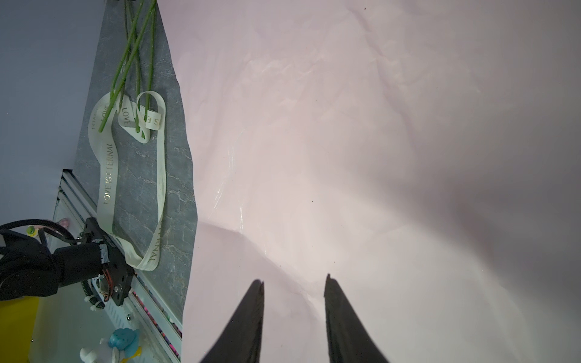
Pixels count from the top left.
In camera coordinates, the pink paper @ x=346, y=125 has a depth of 18.8 cm.
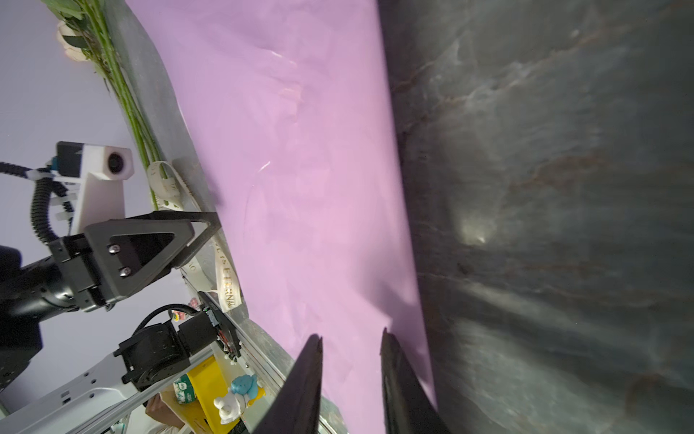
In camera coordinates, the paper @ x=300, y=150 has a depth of 11.0 cm.
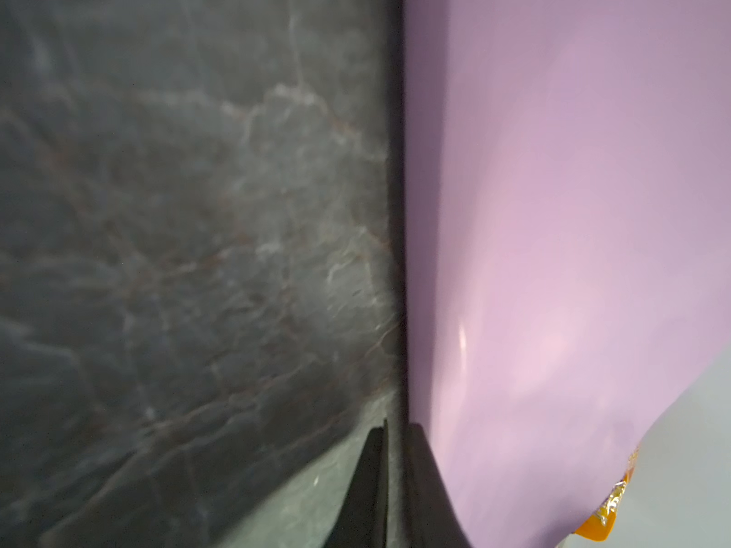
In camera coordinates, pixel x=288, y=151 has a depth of 6.7 cm.
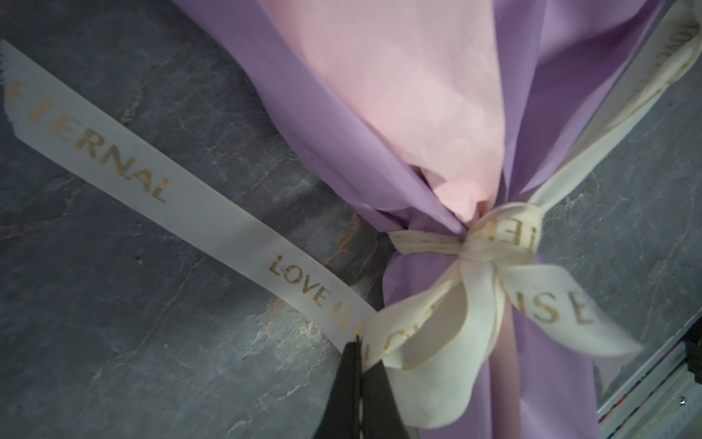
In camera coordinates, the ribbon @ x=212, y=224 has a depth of 11.7 cm.
